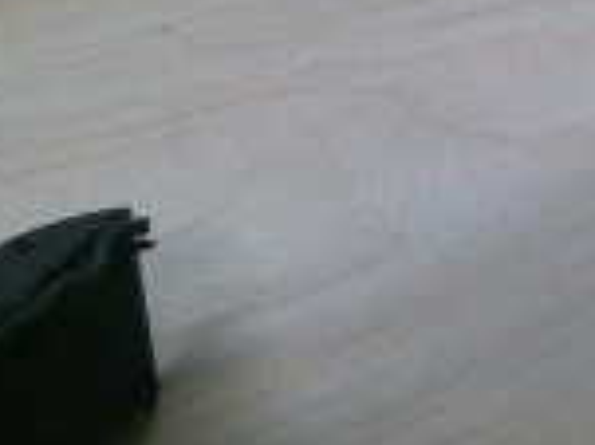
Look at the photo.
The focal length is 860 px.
Looking at this photo, what's the depth of the spot at pixel (214, 100) in cm? A rough figure will do. Answer in a sentence.
Answer: It's about 12 centimetres away.
depth of the spot at pixel (399, 194)
Use cm. A rough figure will do. Tell me briefly.
Answer: About 11 centimetres from the camera.
From where this photo was taken, how far away is the spot at pixel (423, 348) in cm? A rough figure will do. Answer in a sentence.
Answer: I'd estimate 10 centimetres.
Say which is nearer to the lens: the spot at pixel (210, 242) or the spot at pixel (61, 364). Tell me briefly.
Answer: Closer: the spot at pixel (61, 364)
For this image, determine the depth of the spot at pixel (258, 269). Use cm. A rough figure will do. Tell me briefly.
Answer: 11 centimetres or so.
I want to know how far the spot at pixel (396, 72) is from the camera. Use cm. A rough figure will do. Tell me briefly.
Answer: About 11 centimetres.
What is the direct line distance between the spot at pixel (214, 100) and the spot at pixel (399, 194) in cm? A rough figure will do. Tell me briefly.
Answer: Approximately 3 centimetres.
Please give distance of the spot at pixel (210, 242) from the spot at pixel (423, 348). Use cm. A rough figure will do. Tell me briefly.
Answer: Straight line: 3 centimetres.
